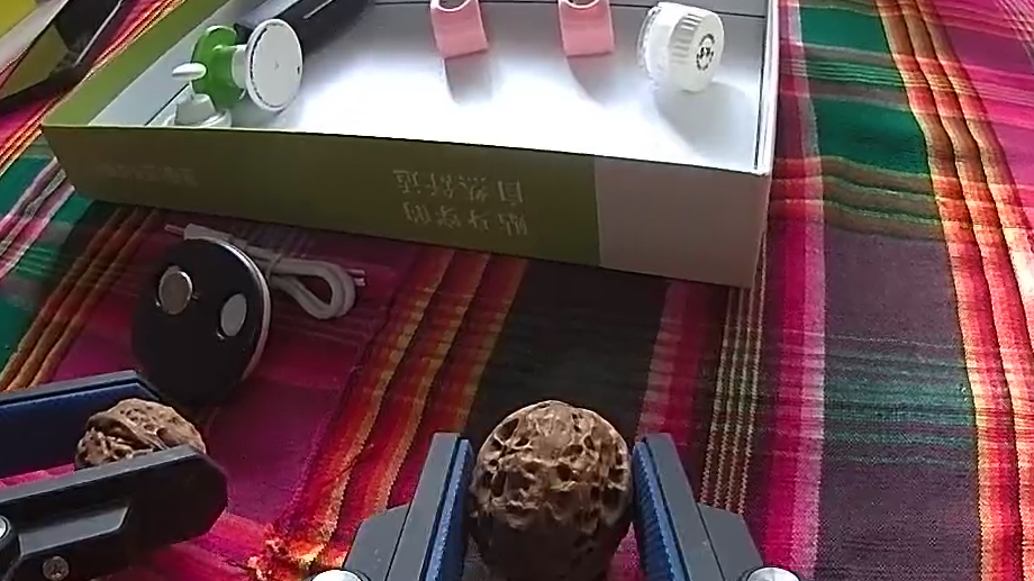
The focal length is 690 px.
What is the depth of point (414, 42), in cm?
26.2
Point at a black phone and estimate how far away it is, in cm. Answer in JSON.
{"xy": [72, 42], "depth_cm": 32.6}
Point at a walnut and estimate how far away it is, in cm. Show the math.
Location: (552, 472)
Opposite edges: (471, 491), (630, 499)
Span in the image = √((630 − 471)² + (499 − 491)²) = 159 px
Actual span ≈ 2.5 cm
Depth = focal length × actual span ÷ span in the image = 690 × 2.5 ÷ 159 = 10.8 cm
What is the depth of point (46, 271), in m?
0.201
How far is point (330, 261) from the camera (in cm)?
18.5
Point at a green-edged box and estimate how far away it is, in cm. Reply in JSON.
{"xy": [522, 147], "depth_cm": 14.9}
